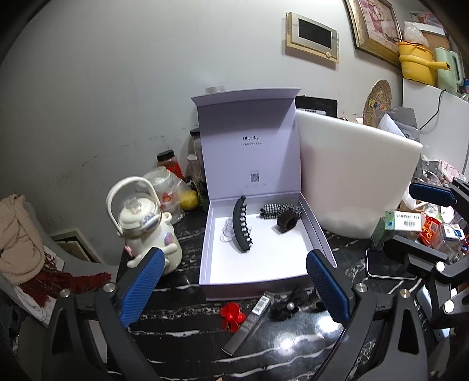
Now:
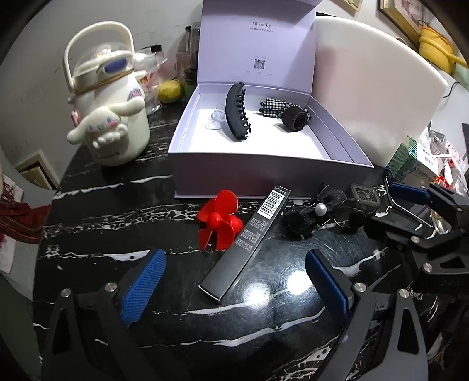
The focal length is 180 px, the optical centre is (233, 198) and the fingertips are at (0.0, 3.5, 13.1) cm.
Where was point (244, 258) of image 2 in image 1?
[244, 335]
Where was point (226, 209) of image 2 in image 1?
[234, 312]
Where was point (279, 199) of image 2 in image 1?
[265, 301]
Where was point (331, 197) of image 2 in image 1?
[298, 298]
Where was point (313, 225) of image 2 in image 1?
[287, 314]
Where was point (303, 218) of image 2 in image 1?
[280, 311]
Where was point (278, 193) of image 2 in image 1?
[266, 297]
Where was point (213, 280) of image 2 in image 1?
[229, 346]
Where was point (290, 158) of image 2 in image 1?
[274, 280]
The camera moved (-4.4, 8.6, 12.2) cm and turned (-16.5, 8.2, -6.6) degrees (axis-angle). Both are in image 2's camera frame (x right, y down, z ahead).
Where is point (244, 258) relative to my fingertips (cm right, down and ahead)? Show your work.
Match in image 1: (244, 335)
Lens distortion: noticeable, but triangulation still works here
Corrected for the turn = (244, 335) rotated by (16.5, -8.2, 6.6) degrees = (207, 266)
Parallax in x = 207 − 244 = -37 px
Pixels from centre = 207 − 233 = -26 px
Depth = (focal length × move right − pixels from centre × move ahead) ÷ parallax = (180 × (-4.4) − (-26) × 12.2) ÷ (-37) = (-792 − (-317.2)) ÷ (-37) = -474.8 ÷ (-37) = 12.8 cm
Right of the camera = (x − centre x) × depth ÷ focal length = (244 − 233) × 12.8 ÷ 180 = 0.8 cm
Down from the camera = (y − centre y) × depth ÷ focal length = (258 − 198) × 12.8 ÷ 180 = 4.3 cm
Offset = (right, down, depth) − fingertips = (0.8, 4.3, 12.8) − (0.0, 3.5, 13.1) = (0.8, 0.8, -0.3) cm
If I closed now, would that point be between the fingertips? yes
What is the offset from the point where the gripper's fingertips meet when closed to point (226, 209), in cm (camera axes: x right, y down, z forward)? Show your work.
Match in image 1: (234, 312)
Lens distortion: too large to triangulate
Depth by eye ≈ 14.2 cm
Right of the camera = (x − centre x) × depth ÷ focal length = (226 − 233) × 14.2 ÷ 180 = -0.6 cm
Down from the camera = (y − centre y) × depth ÷ focal length = (209 − 198) × 14.2 ÷ 180 = 0.9 cm
Offset = (right, down, depth) − fingertips = (-0.6, 0.9, 14.2) − (0.0, 3.5, 13.1) = (-0.6, -2.6, 1.1) cm
If I closed now, would that point be between the fingertips? no
